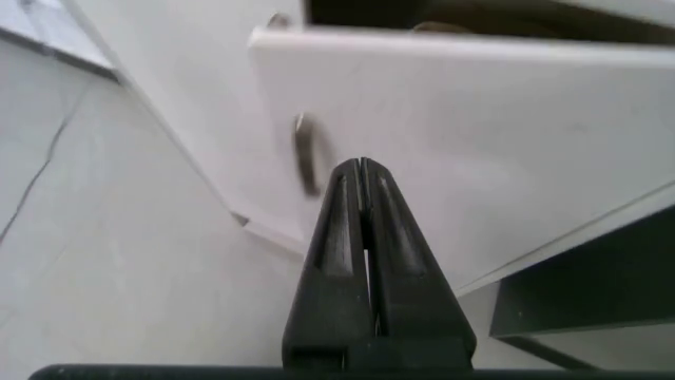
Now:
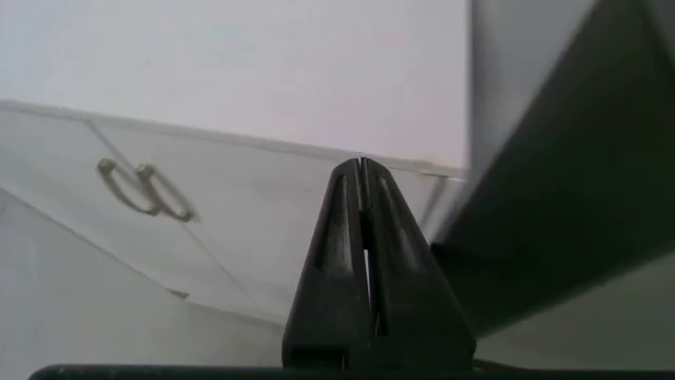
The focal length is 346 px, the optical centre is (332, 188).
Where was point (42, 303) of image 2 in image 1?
[108, 203]
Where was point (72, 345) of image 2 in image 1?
[133, 248]
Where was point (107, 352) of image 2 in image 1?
[165, 261]
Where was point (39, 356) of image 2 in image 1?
[103, 251]
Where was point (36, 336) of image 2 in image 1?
[101, 232]
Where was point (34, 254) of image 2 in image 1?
[103, 155]
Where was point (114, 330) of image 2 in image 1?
[173, 243]
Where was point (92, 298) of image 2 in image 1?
[154, 207]
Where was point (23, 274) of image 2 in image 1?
[92, 172]
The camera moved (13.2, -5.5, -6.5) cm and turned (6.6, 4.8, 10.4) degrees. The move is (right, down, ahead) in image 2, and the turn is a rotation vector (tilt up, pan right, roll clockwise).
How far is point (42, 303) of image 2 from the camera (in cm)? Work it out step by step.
Same point in image 1: (108, 203)
Lens distortion: small
With the camera's turn undone = (108, 203) rotated by (-6.6, -4.8, -10.4) degrees = (70, 292)
Parallax in x = 70 - 42 = 28 px
Pixels from centre = 70 - 332 = -262 px
Depth = (focal length * move right - pixels from centre * move ahead) / parallax = (346 * 13.2 - (-262) * (-6.5)) / 28 = (4567.2 - 1703) / 28 = 2864.2 / 28 = 102.3 cm
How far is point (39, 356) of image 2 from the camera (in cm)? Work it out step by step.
Same point in image 1: (103, 251)
Lens distortion: small
With the camera's turn undone = (103, 251) rotated by (-6.6, -4.8, -10.4) degrees = (70, 346)
Parallax in x = 70 - 39 = 31 px
Pixels from centre = 70 - 332 = -262 px
Depth = (focal length * move right - pixels from centre * move ahead) / parallax = (346 * 13.2 - (-262) * (-6.5)) / 31 = (4567.2 - 1703) / 31 = 2864.2 / 31 = 92.4 cm
